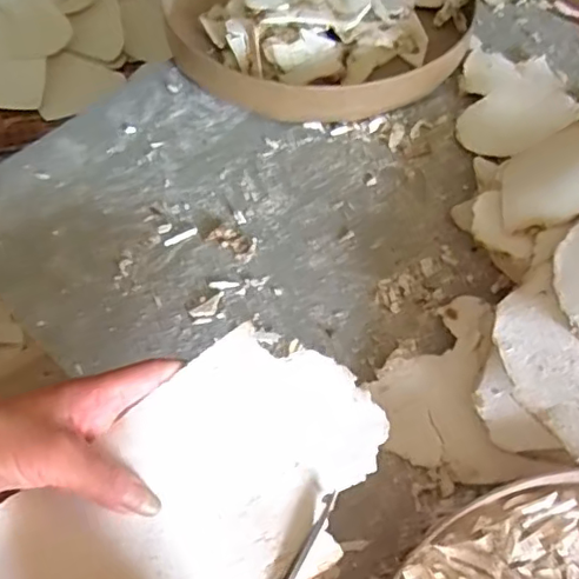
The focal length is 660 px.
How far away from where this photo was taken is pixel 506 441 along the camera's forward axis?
41.0cm

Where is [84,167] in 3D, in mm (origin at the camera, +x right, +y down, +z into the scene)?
(-178, -106, 568)

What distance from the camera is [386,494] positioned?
41.7 cm

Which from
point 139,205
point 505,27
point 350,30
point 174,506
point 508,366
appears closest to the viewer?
point 174,506

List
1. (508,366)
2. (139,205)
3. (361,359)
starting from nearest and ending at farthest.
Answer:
(508,366)
(361,359)
(139,205)

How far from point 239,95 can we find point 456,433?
1.124ft

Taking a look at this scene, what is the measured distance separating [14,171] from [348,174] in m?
0.29

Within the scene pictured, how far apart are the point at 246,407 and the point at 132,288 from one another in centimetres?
17.8

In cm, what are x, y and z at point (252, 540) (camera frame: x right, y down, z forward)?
(-1.9, 12.6, 33.4)

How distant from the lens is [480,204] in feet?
1.62

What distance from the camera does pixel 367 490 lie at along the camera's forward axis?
0.42 m

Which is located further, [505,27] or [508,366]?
[505,27]

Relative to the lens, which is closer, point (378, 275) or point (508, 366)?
point (508, 366)

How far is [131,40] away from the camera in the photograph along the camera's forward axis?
3.637ft

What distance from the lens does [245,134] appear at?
1.896ft

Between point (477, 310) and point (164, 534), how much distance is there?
262 mm

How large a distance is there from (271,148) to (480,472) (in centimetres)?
31.0

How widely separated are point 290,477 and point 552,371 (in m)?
0.17

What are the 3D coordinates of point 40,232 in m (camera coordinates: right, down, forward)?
(-0.202, -0.046, 0.532)

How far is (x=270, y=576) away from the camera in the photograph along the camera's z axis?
327 mm

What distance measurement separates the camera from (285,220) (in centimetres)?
53.1

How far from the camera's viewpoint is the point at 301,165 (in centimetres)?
56.2

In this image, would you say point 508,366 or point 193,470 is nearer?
point 193,470
